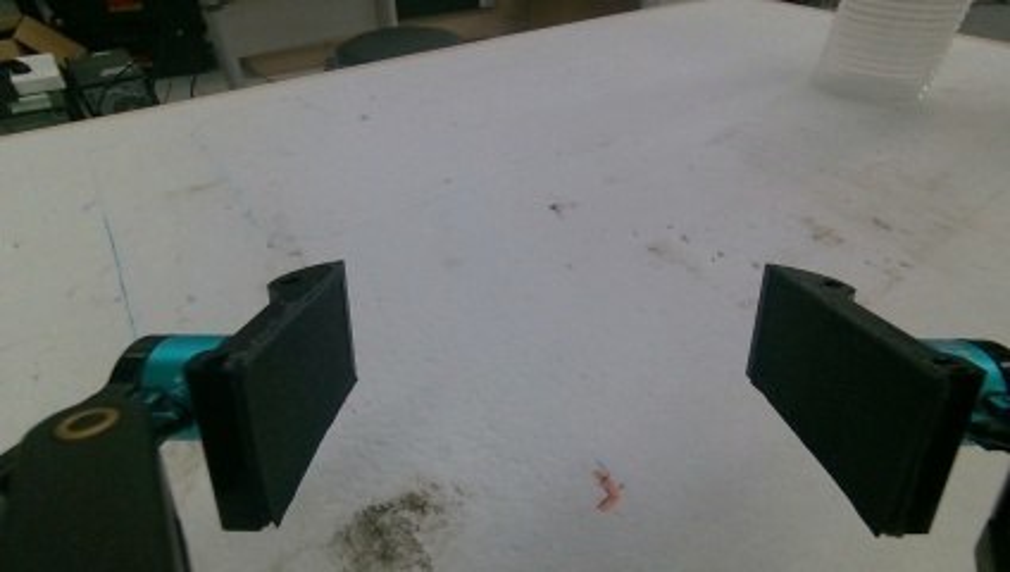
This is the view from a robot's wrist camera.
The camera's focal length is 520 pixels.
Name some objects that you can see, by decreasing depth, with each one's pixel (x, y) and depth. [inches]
1. dark round stool: [379, 44], 45.6 in
2. white box: [44, 75], 44.5 in
3. white plastic cup stack: [889, 51], 12.7 in

